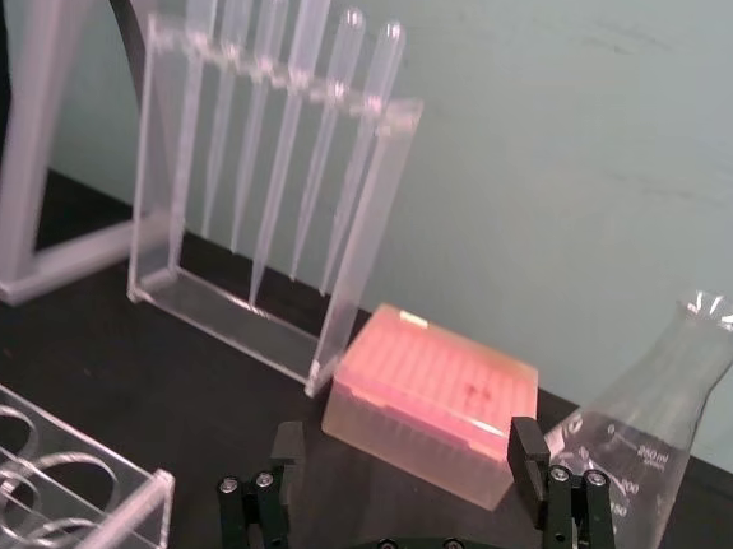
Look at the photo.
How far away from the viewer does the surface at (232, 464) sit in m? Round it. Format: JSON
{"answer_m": 0.27}
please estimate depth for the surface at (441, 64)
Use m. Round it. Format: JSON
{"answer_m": 0.62}
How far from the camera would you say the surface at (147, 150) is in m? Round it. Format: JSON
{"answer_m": 0.31}
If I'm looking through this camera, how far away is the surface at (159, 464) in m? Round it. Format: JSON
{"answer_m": 0.25}
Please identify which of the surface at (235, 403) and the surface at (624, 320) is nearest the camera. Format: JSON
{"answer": "surface at (235, 403)"}
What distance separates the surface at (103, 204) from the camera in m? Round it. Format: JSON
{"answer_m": 0.47}
